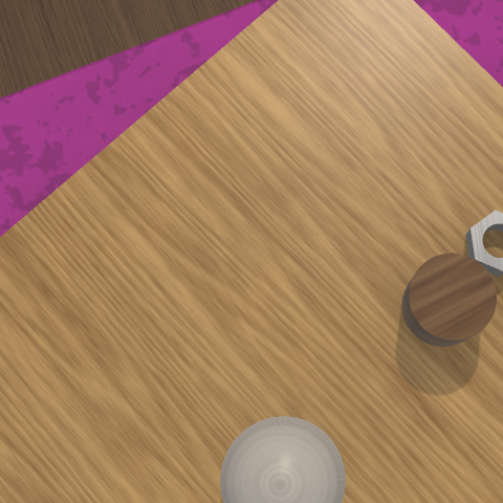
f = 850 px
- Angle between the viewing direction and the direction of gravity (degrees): 12
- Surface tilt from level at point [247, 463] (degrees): 36
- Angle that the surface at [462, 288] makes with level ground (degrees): 0
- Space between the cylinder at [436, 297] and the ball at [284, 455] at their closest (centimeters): 4.6
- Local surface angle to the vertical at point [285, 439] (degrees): 49
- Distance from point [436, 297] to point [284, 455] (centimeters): 7.0
